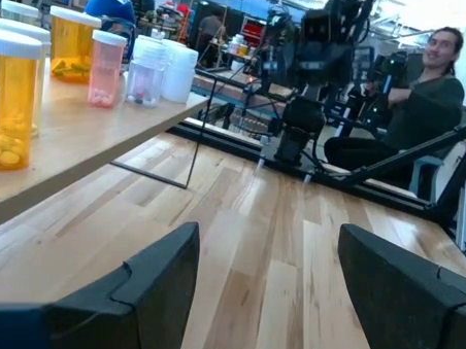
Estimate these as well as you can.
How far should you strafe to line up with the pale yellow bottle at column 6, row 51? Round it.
0.11 meters to the left, approximately.
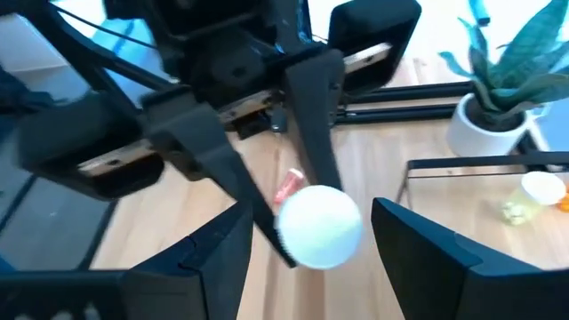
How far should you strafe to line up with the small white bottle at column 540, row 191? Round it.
0.19 meters to the right, approximately.
